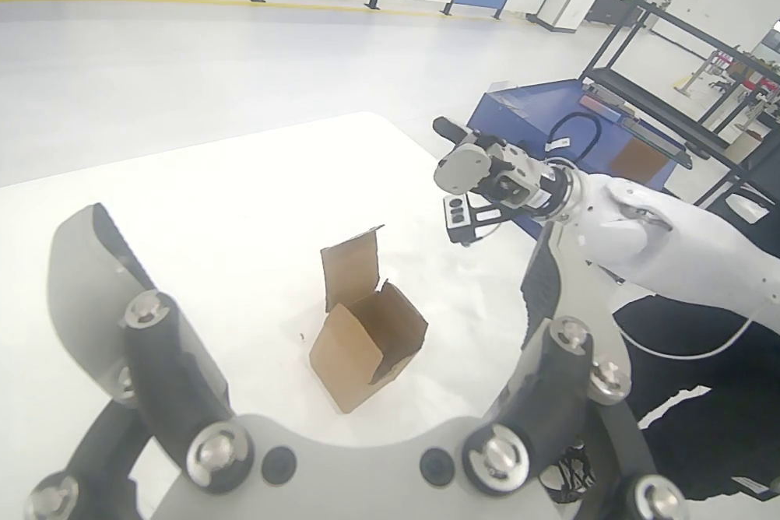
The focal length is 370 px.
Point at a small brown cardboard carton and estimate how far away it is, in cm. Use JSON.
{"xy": [356, 332], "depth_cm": 35.3}
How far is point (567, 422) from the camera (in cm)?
6.5
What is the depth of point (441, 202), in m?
0.747
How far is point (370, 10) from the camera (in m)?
3.932
